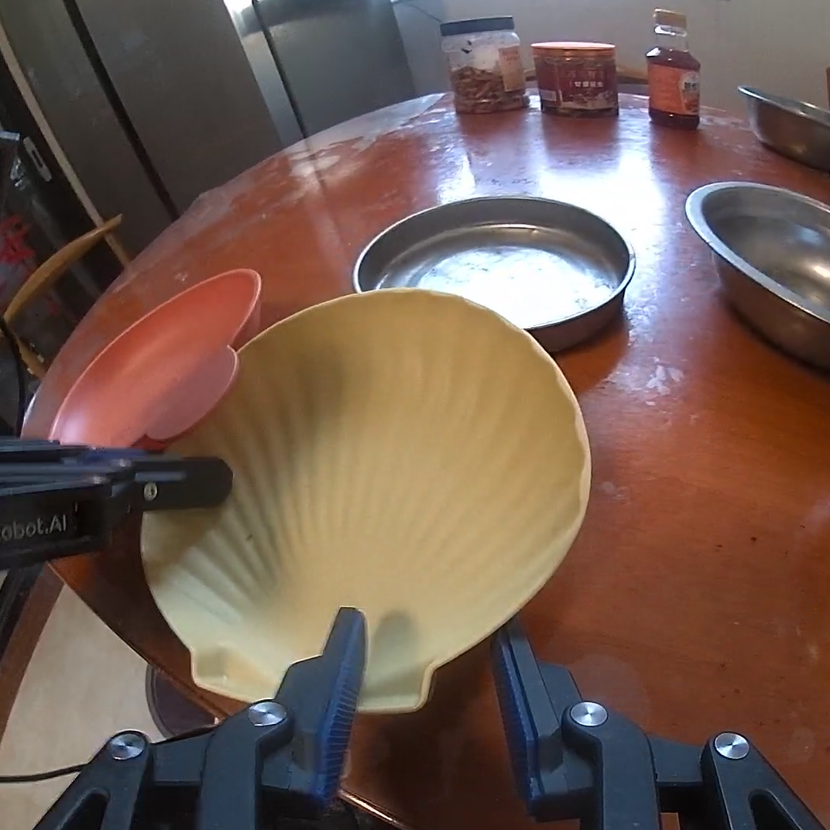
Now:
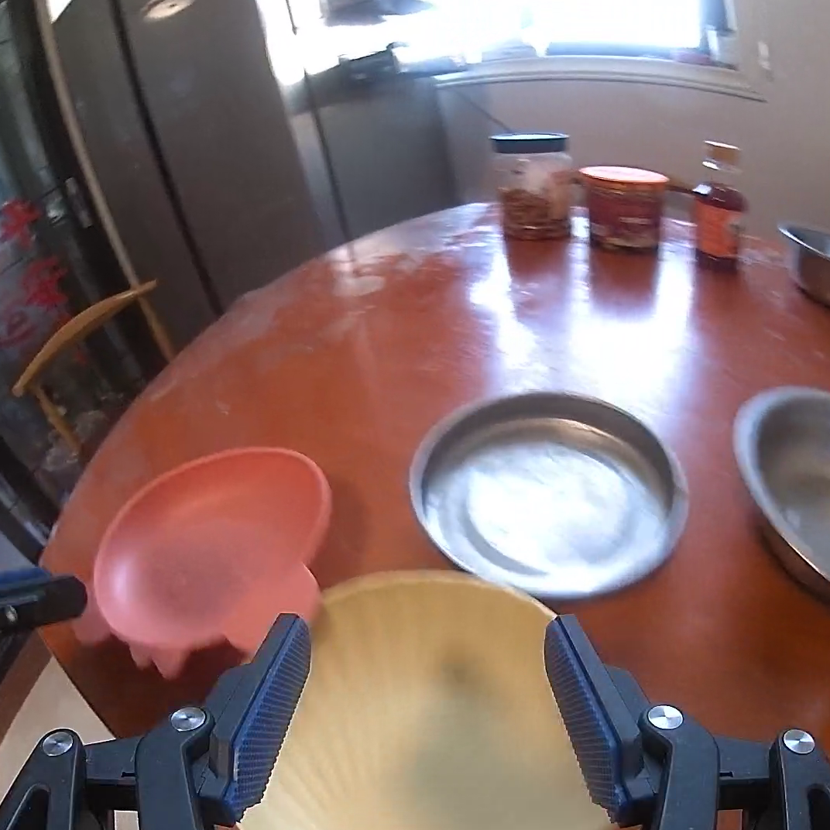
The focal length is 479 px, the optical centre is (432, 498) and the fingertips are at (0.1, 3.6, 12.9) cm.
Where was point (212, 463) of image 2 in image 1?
[163, 309]
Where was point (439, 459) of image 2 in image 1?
[385, 261]
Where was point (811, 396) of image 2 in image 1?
[764, 189]
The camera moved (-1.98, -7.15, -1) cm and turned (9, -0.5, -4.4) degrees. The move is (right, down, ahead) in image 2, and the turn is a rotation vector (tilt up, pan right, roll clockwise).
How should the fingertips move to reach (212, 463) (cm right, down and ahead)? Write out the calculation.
Match in image 1: (163, 309)
Lens distortion: too large to triangulate
Estimated depth ≈ 29.0 cm
Right of the camera ≈ -14.4 cm
Down from the camera ≈ -2.3 cm
Offset = (right, down, depth) - fingertips = (-14.4, -2.3, 29.0) - (0.1, 3.6, 12.9) = (-14.5, -5.9, 16.1) cm
If I closed now, would that point be between the fingertips? no
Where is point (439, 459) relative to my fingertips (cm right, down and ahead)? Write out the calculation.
Match in image 1: (385, 261)
Lens distortion: too large to triangulate
Estimated depth ≈ 26.8 cm
Right of the camera = (x - centre x) · depth / focal length = (439 - 432) · 26.8 / 479 = 0.4 cm
Down from the camera = (y - centre y) · depth / focal length = (459 - 498) · 26.8 / 479 = -2.2 cm
Offset = (right, down, depth) - fingertips = (0.4, -2.2, 26.8) - (0.1, 3.6, 12.9) = (0.3, -5.8, 13.9) cm
If I closed now, would that point be between the fingertips? no
